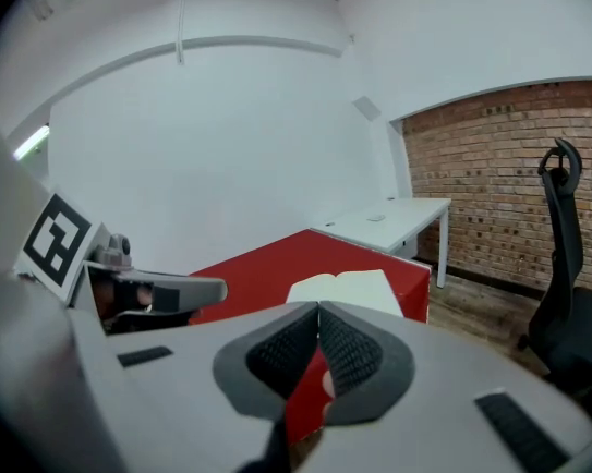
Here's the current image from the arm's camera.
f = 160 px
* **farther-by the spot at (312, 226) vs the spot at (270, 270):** 0.420 metres
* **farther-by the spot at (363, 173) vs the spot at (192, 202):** 0.384 metres
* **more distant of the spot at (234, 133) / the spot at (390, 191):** the spot at (390, 191)
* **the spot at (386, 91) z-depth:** 0.927 metres
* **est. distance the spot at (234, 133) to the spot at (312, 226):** 0.756 metres
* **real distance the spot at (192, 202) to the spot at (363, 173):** 1.222 metres
